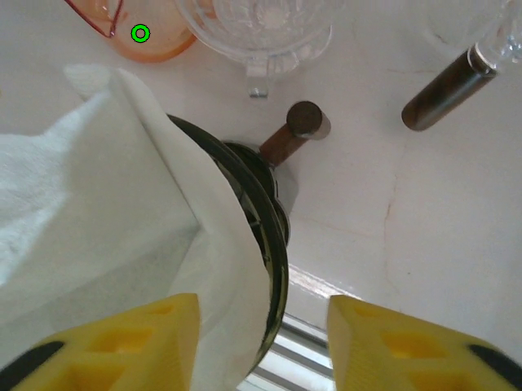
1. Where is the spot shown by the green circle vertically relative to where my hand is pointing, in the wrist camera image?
Up: 7.4 centimetres.
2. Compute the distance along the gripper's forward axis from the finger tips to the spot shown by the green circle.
Roughly 23.1 centimetres.
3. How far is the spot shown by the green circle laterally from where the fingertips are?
Left: 10.5 centimetres.
